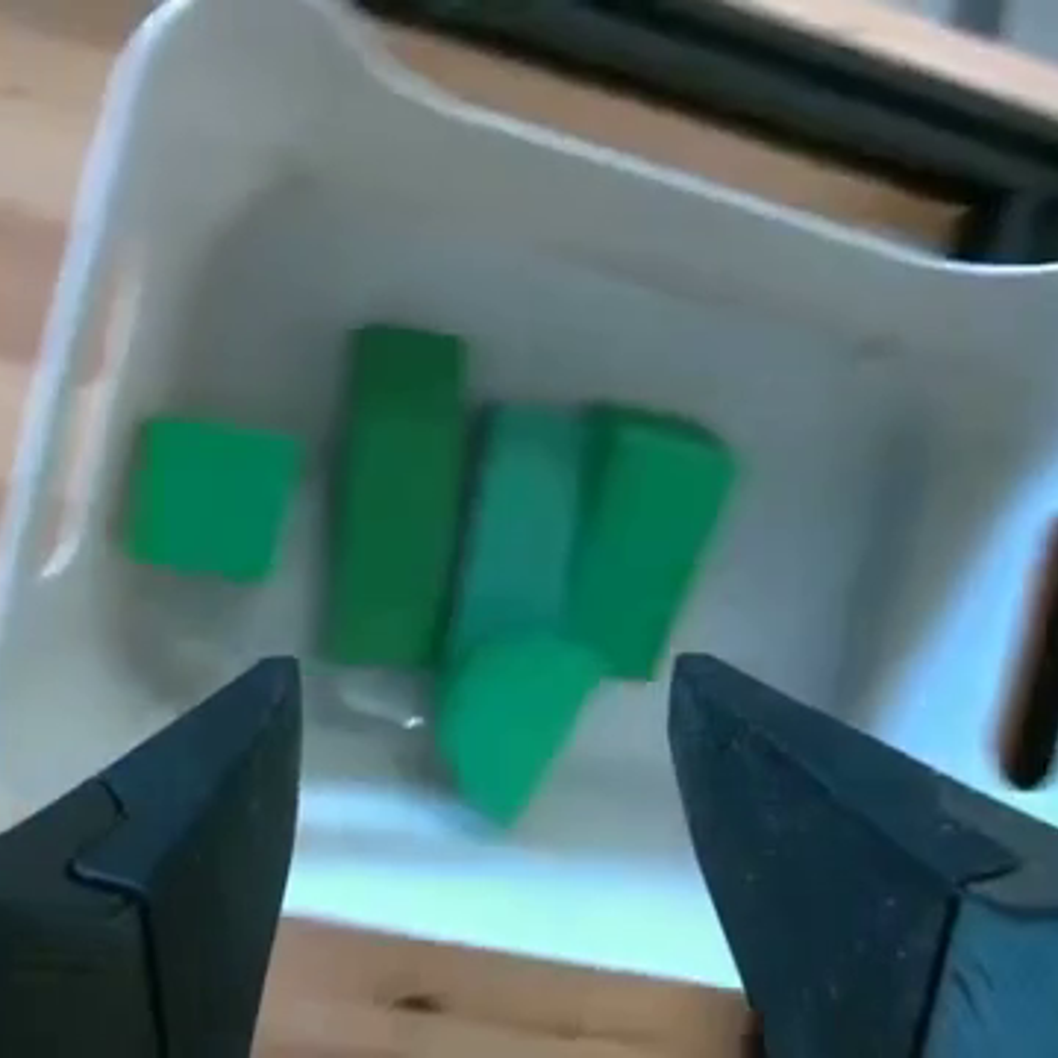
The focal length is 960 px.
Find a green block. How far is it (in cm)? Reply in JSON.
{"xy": [216, 468], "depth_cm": 19.5}
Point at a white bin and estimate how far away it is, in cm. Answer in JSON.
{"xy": [947, 401], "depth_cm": 21.6}
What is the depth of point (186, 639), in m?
0.223
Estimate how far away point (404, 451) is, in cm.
21.6
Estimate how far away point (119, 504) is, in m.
0.202
